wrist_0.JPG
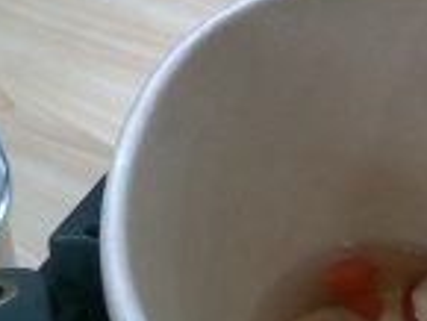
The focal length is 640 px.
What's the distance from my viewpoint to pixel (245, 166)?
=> 10.1 cm
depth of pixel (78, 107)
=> 35.4 cm
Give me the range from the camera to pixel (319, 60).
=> 10.1 cm
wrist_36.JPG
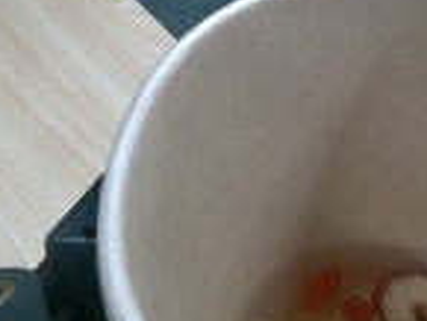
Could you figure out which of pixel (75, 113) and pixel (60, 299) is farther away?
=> Pixel (75, 113)
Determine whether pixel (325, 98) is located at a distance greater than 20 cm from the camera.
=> No
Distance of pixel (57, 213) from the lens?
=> 34.6 cm
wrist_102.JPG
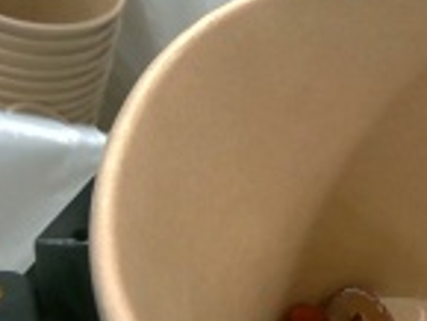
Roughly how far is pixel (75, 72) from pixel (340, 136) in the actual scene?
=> 19.4 cm
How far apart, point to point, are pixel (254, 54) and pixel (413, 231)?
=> 6.8 cm
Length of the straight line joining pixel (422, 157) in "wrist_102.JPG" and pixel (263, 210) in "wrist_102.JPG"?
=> 3.4 cm
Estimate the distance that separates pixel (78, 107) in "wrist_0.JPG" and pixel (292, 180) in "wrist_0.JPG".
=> 25.4 cm
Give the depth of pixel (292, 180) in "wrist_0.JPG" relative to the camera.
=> 11.5 cm
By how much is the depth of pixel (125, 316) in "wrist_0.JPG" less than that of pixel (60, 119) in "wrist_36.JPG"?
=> 32.3 cm
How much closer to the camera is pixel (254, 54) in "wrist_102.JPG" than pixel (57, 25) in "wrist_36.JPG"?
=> 34.8 cm
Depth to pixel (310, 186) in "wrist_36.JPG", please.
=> 11.9 cm
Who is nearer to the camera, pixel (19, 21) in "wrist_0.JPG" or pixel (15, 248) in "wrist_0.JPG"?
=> Pixel (15, 248) in "wrist_0.JPG"
